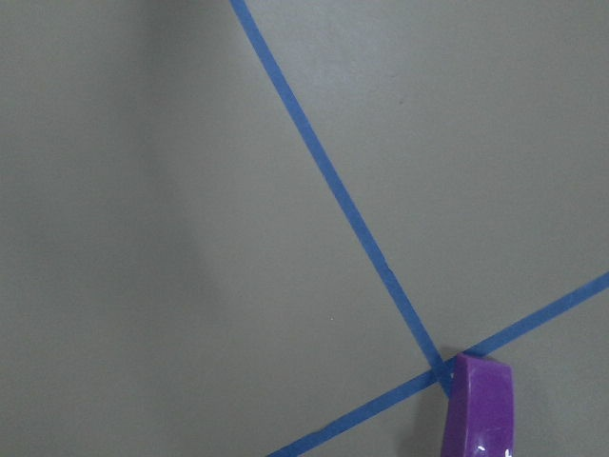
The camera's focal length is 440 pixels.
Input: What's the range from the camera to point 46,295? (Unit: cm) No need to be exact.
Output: 32 cm
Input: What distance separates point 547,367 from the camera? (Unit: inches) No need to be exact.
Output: 12 in
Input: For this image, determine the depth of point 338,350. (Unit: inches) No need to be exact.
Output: 12 in
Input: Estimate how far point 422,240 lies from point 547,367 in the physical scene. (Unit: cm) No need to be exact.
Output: 13 cm
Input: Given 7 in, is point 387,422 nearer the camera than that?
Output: no
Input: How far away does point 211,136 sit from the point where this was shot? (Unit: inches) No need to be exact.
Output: 13 in
